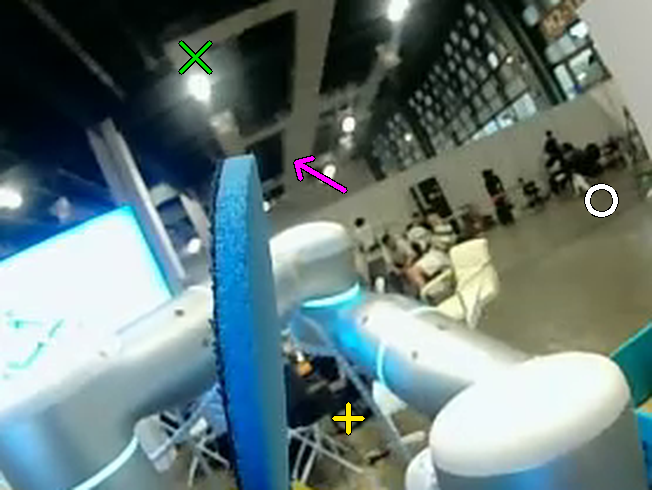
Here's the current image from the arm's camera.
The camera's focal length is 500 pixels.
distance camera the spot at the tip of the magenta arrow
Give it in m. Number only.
7.40
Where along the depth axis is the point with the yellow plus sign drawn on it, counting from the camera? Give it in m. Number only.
3.62
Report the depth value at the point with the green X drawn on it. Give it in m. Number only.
5.94
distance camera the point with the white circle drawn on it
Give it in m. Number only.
6.42
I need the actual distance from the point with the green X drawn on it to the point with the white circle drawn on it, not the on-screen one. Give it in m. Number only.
5.93
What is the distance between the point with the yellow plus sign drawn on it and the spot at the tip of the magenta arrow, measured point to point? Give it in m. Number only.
4.60
